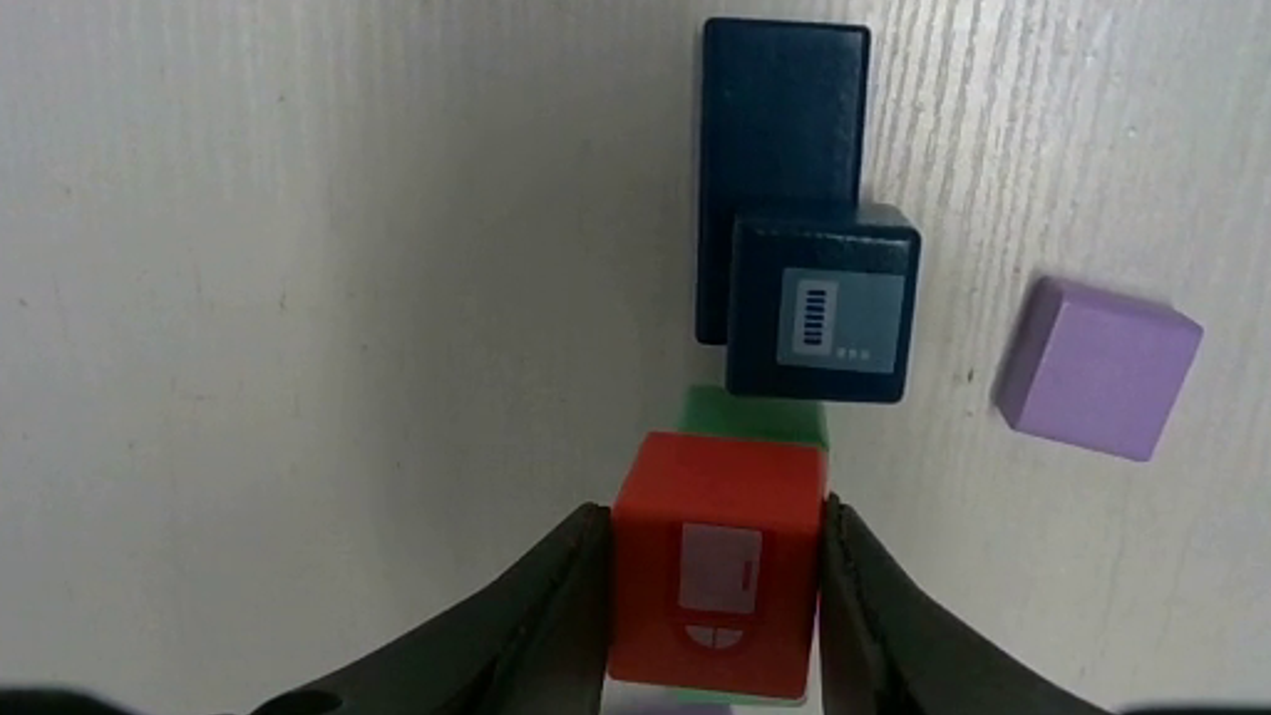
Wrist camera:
gripper opening for the purple block near (1100, 358):
0.033 m.
the cube near (820, 289) - width:
0.029 m.
the purple block near (1100, 358) → the red-orange block near (716, 515) length:
0.095 m.
